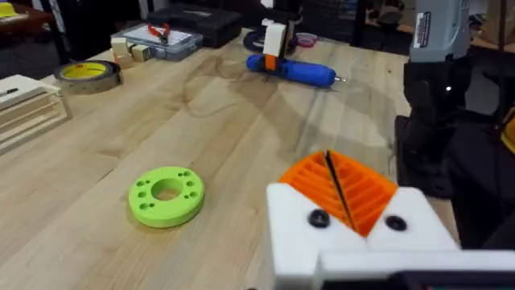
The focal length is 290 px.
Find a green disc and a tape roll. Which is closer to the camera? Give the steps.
Green disc: pixel (166, 189), depth ≈ 37.7 cm
Tape roll: pixel (88, 76), depth ≈ 59.5 cm
Compare the depths: 37.7 < 59.5
Answer: green disc
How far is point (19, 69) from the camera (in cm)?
245.4
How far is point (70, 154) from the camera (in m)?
0.426
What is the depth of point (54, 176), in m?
0.389
